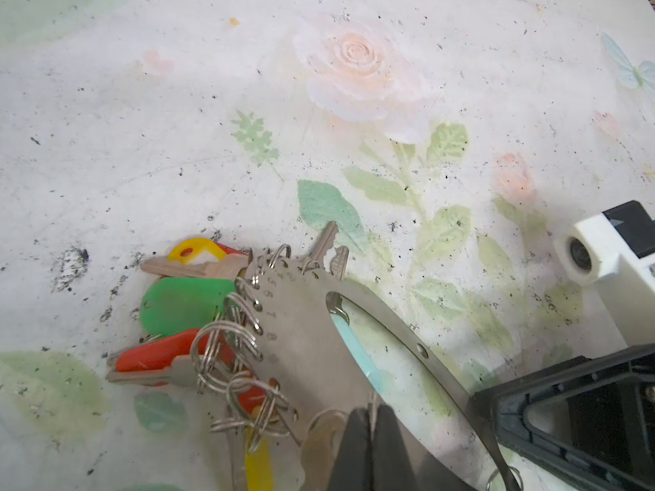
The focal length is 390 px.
- how far away is pixel [150, 340] from the camera in this shot
Answer in a sentence.
- Relative to the camera, pixel [150, 340] sits at a depth of 179 millimeters.
- Q: distance between pixel [341, 474] and pixel [150, 340]? Answer in a sentence.
- The estimated distance from pixel [150, 340] to pixel [341, 474] is 128 millimeters.
- Could you tell me how far apart pixel [572, 141] and pixel [79, 345] really are? Answer in a sentence.
- Pixel [572, 141] and pixel [79, 345] are 387 millimeters apart.
